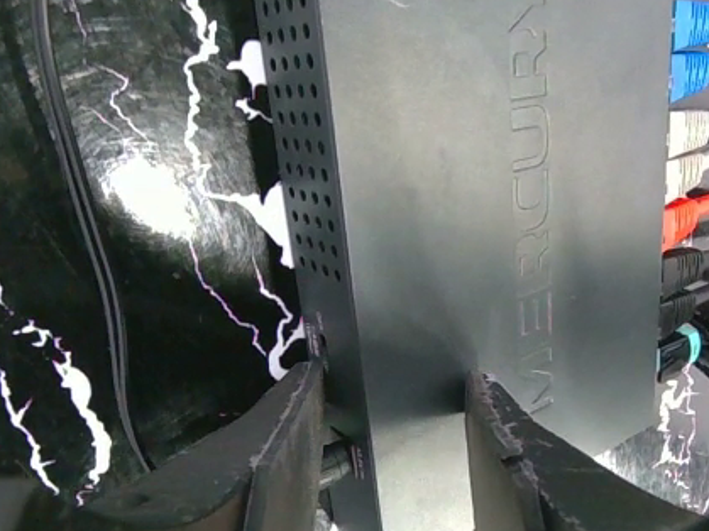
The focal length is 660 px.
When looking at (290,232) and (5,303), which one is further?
(290,232)

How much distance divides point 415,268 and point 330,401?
3.7cm

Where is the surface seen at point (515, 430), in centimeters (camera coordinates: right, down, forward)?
(2.6, 2.6, 10.2)

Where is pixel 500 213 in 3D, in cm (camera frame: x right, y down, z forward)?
(3.1, -1.1, 13.9)

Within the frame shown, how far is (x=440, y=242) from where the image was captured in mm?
133

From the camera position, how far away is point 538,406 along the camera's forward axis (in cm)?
16.0

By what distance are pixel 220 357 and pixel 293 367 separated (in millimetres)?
16

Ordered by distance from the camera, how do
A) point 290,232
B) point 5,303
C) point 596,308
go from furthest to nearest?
point 596,308
point 290,232
point 5,303

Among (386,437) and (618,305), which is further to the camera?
(618,305)

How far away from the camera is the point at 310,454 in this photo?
11.9cm

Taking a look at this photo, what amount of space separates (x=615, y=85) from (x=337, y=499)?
11.7cm

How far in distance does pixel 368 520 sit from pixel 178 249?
0.239 ft

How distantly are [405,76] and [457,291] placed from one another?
0.147 feet

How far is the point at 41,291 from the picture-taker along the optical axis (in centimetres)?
12.2

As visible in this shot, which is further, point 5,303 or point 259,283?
point 259,283

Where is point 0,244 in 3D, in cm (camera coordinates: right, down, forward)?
(-6.0, -0.3, 11.7)

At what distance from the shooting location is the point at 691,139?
18.7 cm

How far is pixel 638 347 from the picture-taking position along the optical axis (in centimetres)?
17.5

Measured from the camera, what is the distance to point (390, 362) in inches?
5.24

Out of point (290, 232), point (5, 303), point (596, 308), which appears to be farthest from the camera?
point (596, 308)

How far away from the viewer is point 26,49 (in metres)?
0.11

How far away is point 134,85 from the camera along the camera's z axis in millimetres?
124

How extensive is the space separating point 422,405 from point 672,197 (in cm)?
10.9
